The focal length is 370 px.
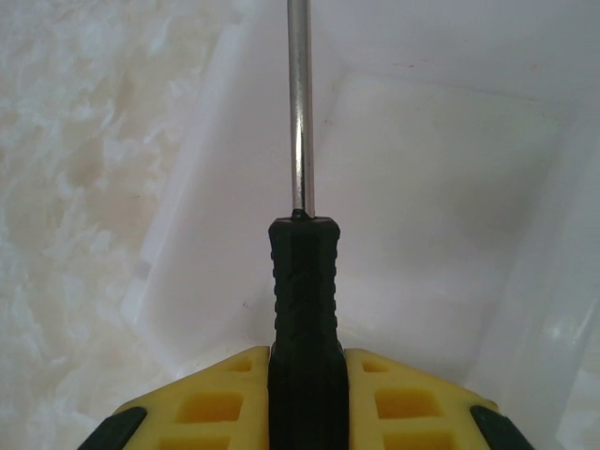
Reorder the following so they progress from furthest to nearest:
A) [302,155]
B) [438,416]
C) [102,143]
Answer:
[102,143] > [302,155] > [438,416]

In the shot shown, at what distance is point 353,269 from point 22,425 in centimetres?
25.9

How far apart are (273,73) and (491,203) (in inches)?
4.04

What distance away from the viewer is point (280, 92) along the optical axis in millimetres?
141

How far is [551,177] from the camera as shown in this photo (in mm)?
146

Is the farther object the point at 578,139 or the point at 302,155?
the point at 578,139

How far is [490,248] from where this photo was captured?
151 mm

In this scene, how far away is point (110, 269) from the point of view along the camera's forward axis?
238 millimetres

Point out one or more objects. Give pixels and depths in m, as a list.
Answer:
- bin (192, 178): 0.116 m
- screwdriver (302, 272): 0.078 m

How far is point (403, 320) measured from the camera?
0.528ft

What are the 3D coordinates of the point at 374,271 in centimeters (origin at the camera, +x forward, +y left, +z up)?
(16.9, -3.4, -1.9)

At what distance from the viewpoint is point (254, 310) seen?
187 mm

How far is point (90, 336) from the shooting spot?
0.237 m

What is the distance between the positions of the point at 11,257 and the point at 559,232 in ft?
1.158

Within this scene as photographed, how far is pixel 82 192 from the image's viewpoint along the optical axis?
0.849ft

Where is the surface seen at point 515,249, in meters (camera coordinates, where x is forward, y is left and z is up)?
(0.147, -0.087, -0.008)

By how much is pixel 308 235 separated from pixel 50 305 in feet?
0.842

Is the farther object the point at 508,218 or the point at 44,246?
the point at 44,246
